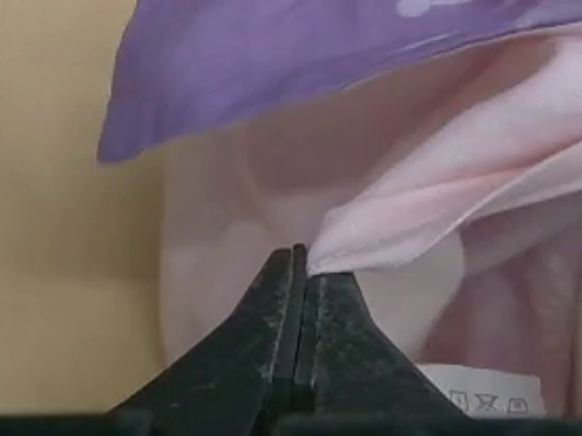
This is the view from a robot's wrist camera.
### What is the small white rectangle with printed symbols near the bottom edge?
A fabric care label

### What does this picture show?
A black gripper pinches a fold of pale pink fabric, with purple material above it and a plain tan surface to the left.

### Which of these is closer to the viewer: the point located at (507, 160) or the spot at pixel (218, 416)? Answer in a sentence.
Of the point located at (507, 160) and the spot at pixel (218, 416), the one in front from the camera's view is the spot at pixel (218, 416).

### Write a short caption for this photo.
A robot gripper takes hold of soft pink cloth.

